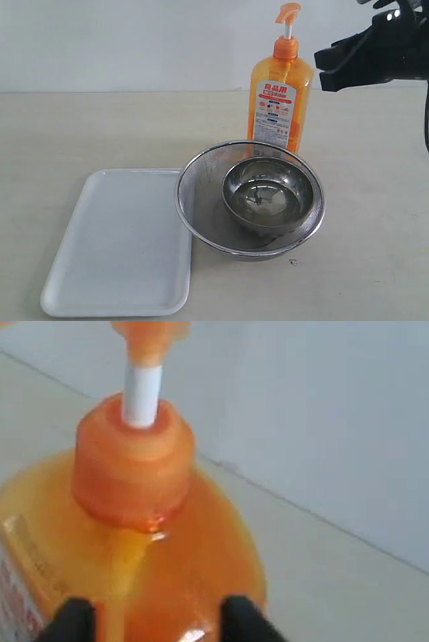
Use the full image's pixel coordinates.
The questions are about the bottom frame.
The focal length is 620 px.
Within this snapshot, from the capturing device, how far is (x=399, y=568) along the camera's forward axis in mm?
496

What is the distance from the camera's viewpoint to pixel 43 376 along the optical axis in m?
0.578

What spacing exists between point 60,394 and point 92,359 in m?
0.052

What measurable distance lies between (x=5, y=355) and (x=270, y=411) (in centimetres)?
27.9

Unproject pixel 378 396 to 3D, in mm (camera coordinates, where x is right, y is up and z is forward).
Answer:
(107, 56, 420)

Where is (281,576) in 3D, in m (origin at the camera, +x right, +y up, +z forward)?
(0.049, -0.070, 0.465)

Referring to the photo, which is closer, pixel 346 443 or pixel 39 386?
pixel 346 443

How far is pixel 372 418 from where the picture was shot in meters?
0.432

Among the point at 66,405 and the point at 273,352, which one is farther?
the point at 66,405

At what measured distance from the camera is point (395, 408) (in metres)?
0.418

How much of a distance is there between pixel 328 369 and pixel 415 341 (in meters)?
0.061

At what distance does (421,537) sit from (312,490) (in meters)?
0.085

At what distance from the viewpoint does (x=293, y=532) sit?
50.0 cm

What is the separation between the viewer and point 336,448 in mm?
461

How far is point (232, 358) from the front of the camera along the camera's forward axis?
46.1 centimetres

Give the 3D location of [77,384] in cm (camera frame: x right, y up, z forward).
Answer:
(-12.6, 8.9, 56.5)

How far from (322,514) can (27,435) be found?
251mm

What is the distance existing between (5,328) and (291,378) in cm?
29.0

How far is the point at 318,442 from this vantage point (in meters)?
0.467

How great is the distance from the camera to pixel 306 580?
0.468 m
